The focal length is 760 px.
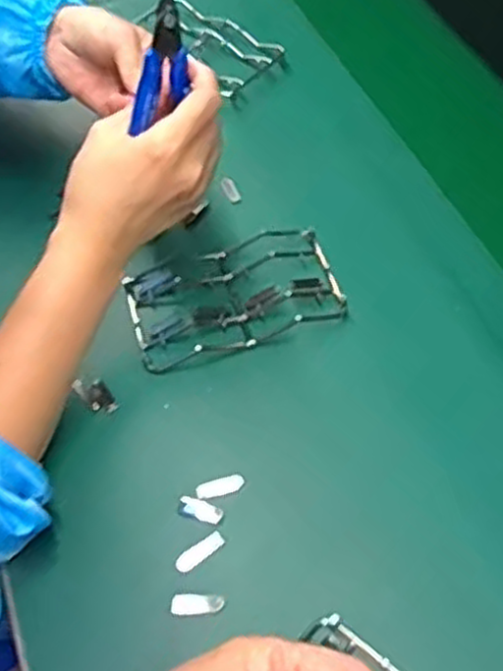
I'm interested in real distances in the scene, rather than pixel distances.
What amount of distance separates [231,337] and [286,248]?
0.09m

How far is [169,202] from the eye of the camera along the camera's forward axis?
1.554ft

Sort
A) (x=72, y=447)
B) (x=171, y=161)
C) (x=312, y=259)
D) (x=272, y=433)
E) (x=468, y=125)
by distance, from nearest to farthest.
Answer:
(x=171, y=161) < (x=72, y=447) < (x=312, y=259) < (x=272, y=433) < (x=468, y=125)

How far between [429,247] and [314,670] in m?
0.39

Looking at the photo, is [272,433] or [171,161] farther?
[272,433]

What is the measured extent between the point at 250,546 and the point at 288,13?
0.53 metres

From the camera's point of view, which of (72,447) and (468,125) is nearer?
(72,447)

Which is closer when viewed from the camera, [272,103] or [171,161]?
[171,161]

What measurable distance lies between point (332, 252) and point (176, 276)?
0.442ft

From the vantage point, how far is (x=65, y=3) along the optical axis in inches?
22.27

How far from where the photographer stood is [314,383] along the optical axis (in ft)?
2.12

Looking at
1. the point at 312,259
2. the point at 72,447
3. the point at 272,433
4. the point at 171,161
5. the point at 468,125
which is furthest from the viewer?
the point at 468,125

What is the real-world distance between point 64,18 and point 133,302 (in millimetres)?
209

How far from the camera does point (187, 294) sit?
0.57m

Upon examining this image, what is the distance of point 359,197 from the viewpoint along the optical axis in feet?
2.03

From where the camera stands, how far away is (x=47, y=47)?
55.6 centimetres

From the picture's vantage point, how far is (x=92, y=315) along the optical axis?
48.9 centimetres

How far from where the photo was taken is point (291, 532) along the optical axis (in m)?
0.67

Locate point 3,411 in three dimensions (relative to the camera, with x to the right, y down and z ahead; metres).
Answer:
(-0.140, 0.043, 0.457)

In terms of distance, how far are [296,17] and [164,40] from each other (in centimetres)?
36.3

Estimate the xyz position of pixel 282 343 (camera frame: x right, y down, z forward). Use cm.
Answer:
(2.3, 0.5, 53.6)

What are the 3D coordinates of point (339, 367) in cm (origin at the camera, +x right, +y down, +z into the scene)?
(7.6, 2.7, 64.3)

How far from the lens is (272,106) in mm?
691
